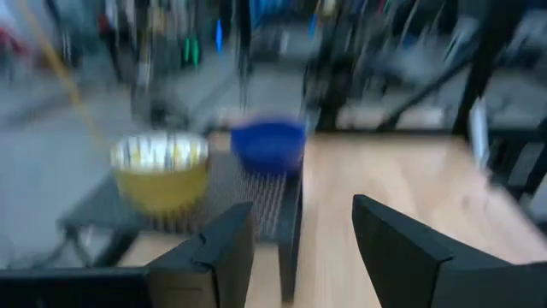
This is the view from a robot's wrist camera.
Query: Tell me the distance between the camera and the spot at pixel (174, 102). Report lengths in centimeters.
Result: 282.8 cm
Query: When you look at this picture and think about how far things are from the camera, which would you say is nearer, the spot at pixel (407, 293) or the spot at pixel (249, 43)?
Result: The spot at pixel (407, 293)
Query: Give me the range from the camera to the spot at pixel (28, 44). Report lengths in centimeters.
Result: 308.9 cm
